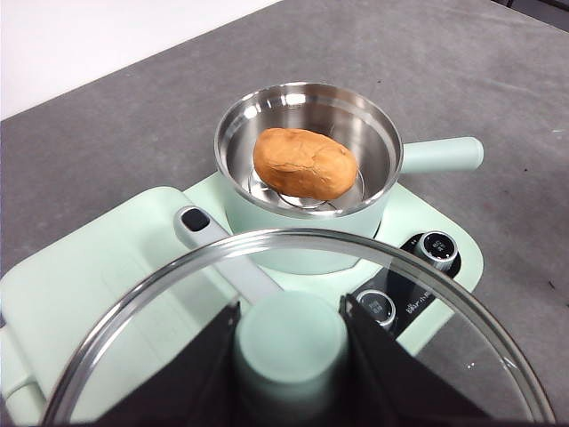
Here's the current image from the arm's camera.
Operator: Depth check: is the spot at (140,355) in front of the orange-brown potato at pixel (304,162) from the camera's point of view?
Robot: Yes
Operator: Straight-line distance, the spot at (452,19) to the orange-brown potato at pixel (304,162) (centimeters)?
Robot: 59.5
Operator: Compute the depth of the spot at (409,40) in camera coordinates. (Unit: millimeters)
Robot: 696
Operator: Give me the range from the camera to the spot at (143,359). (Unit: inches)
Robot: 10.7
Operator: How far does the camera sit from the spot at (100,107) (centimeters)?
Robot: 57.1
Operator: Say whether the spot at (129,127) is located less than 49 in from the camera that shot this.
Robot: Yes
